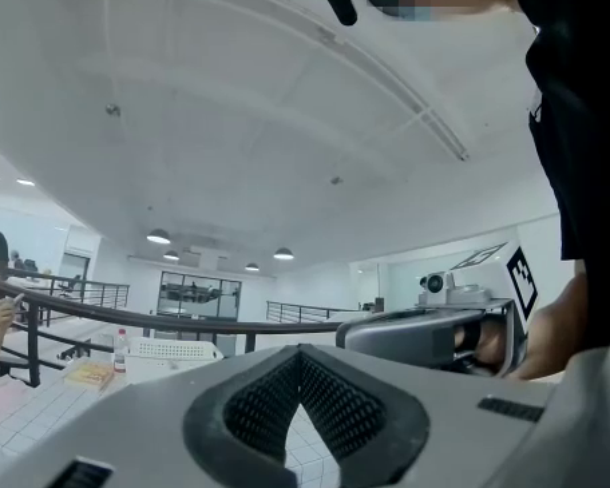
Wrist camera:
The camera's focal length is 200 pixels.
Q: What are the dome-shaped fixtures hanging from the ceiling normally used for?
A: They are lamps, normally used to light a room.
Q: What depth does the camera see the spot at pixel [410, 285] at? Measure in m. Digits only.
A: 5.07
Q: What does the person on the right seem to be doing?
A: They seem to be handling a gripper-like device with a small camera on top, though the exact task isn't clear.
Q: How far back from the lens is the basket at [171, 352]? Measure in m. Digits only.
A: 0.69
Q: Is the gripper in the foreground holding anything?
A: No, nothing can be seen held between its dark jaws.
